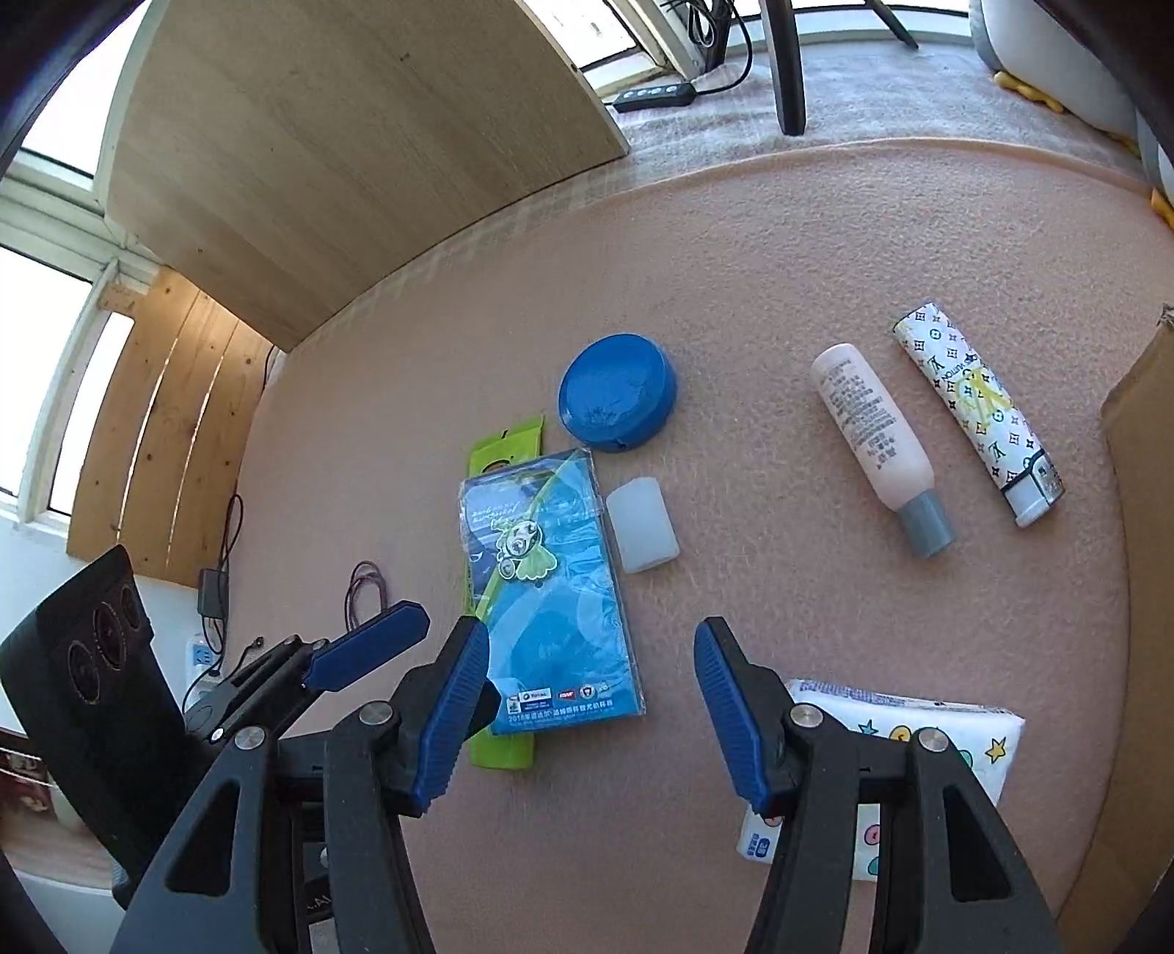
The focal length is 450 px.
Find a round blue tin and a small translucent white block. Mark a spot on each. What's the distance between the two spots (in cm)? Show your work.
Round blue tin: pixel (617, 391), depth ~ 17.5 cm
Small translucent white block: pixel (640, 523), depth ~ 15.9 cm
Gap in the image plane ~ 5.2 cm
Depth gap = 17.5 - 15.9 = 1.6 cm
Straight-line distance = sqrt(gap in the image plane**2 + depth gap**2) = sqrt(5.2**2 + 1.6**2) = 5.4 cm
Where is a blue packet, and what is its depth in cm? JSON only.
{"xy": [551, 588], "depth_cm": 16.8}
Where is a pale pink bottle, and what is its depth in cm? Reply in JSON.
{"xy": [877, 445], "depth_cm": 11.3}
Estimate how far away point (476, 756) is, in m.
0.157
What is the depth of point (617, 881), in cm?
13.6
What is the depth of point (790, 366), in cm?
15.1
